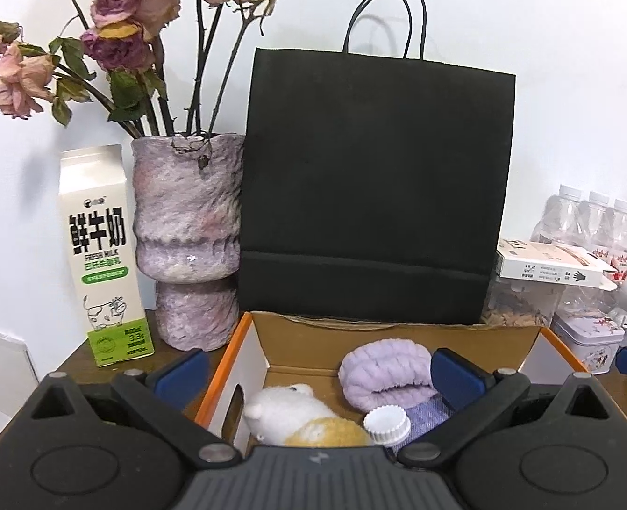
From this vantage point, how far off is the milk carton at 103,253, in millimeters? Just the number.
303
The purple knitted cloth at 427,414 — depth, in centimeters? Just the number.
28.1
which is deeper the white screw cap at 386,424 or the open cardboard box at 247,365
open cardboard box
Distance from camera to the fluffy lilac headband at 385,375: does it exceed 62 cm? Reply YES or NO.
NO.
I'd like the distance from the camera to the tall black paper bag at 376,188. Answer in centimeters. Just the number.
31.3
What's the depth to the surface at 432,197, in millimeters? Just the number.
308
